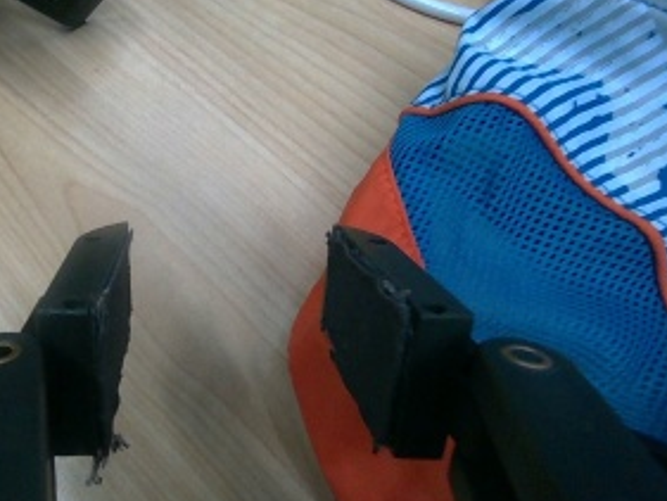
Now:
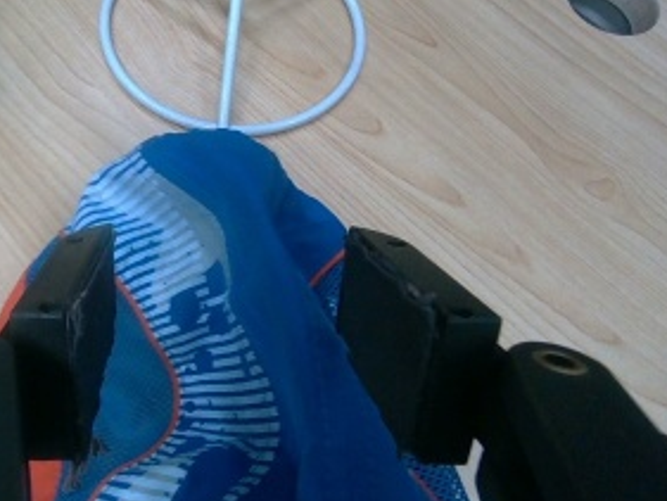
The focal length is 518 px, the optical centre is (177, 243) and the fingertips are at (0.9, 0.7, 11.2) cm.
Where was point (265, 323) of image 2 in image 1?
out of view
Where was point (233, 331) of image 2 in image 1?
out of view
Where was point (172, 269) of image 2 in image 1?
[636, 134]
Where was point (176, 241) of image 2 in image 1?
[632, 93]
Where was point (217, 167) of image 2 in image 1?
out of view
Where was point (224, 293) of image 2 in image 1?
out of view
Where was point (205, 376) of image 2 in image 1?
out of view
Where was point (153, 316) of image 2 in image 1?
[628, 203]
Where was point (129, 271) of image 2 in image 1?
[572, 141]
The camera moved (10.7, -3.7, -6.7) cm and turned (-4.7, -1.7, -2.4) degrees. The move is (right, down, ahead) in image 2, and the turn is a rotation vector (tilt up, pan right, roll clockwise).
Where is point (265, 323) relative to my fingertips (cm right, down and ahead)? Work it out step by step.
In image 1: out of view, so can't triangulate
Estimated depth ≈ 14.1 cm
Right of the camera = (x − centre x) × depth ÷ focal length = (265 − 177) × 14.1 ÷ 518 = 2.4 cm
Down from the camera = (y − centre y) × depth ÷ focal length = (323 − 243) × 14.1 ÷ 518 = 2.2 cm
Offset = (right, down, depth) − fingertips = (2.4, 2.2, 14.1) − (0.9, 0.7, 11.2) = (1.5, 1.5, 2.9) cm
Between the fingers? no
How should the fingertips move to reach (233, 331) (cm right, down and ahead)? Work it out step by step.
In image 1: out of view, so can't triangulate
Estimated depth ≈ 16.3 cm
Right of the camera = (x − centre x) × depth ÷ focal length = (233 − 177) × 16.3 ÷ 518 = 1.8 cm
Down from the camera = (y − centre y) × depth ÷ focal length = (331 − 243) × 16.3 ÷ 518 = 2.8 cm
Offset = (right, down, depth) − fingertips = (1.8, 2.8, 16.3) − (0.9, 0.7, 11.2) = (0.9, 2.1, 5.1) cm
Between the fingers? no
